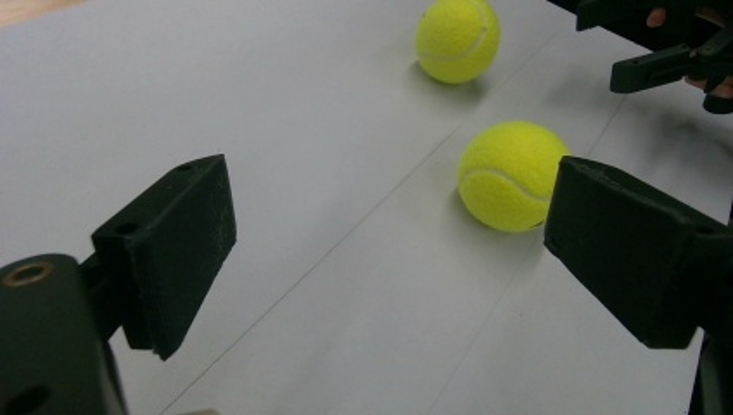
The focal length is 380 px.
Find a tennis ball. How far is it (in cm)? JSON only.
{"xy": [512, 154], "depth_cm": 20.1}
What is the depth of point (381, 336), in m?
0.196
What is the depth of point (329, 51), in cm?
32.1
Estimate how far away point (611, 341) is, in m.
0.215
